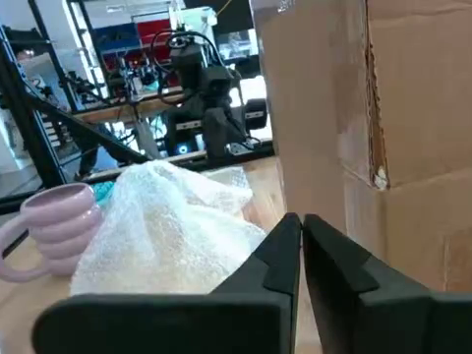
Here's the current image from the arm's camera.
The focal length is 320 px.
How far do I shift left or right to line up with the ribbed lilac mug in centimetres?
28.5 to the left
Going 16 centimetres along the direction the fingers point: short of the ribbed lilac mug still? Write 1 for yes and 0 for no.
1
